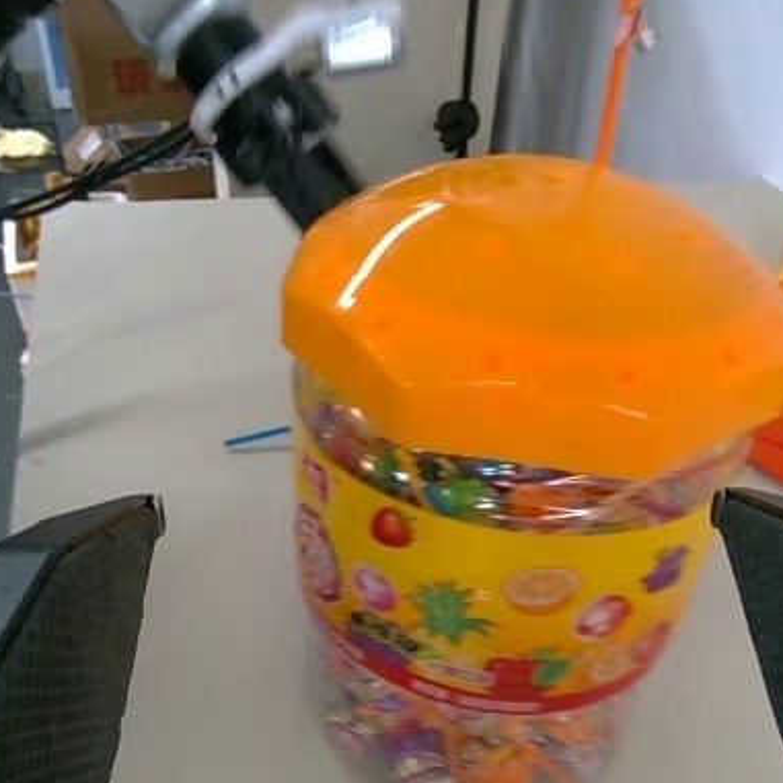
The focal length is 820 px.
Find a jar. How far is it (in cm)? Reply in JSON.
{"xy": [514, 455], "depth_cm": 19.1}
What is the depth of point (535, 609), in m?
0.222
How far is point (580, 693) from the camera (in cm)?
25.4
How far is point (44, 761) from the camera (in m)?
0.068
